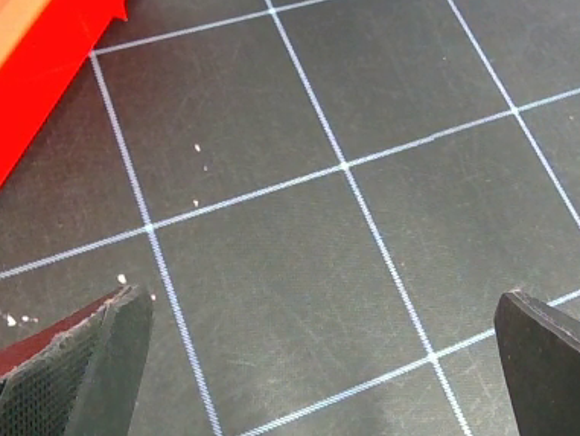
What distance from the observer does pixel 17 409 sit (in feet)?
0.294

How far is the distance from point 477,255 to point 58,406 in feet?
0.786

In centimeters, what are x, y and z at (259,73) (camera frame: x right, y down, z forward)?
(-1.6, -7.9, 33.5)

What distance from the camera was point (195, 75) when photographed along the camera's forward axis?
332 mm

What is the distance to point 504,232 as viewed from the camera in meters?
0.307

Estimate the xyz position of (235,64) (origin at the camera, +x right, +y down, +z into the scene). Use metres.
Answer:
(-0.030, -0.085, 0.337)

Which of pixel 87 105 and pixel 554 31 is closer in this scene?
pixel 87 105

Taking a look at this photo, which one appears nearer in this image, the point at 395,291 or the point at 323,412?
the point at 323,412

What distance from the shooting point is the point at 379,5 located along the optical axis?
1.185ft

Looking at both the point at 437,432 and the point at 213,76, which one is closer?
the point at 437,432

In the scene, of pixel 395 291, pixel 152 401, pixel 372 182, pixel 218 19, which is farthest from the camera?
pixel 218 19

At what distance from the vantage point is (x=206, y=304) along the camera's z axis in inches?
11.09

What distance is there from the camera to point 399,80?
1.116 feet

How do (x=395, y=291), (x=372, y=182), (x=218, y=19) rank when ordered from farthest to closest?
(x=218, y=19) > (x=372, y=182) > (x=395, y=291)

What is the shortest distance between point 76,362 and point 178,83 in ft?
0.790

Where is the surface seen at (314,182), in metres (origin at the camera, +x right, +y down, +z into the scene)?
(0.013, -0.018, 0.311)

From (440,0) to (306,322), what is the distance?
22.0cm

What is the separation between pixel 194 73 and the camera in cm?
33.2

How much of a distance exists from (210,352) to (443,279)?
11.8 cm

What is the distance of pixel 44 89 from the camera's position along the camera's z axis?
29.1 centimetres

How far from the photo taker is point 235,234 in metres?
0.297

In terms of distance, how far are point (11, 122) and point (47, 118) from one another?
42 mm

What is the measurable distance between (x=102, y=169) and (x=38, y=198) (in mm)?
33
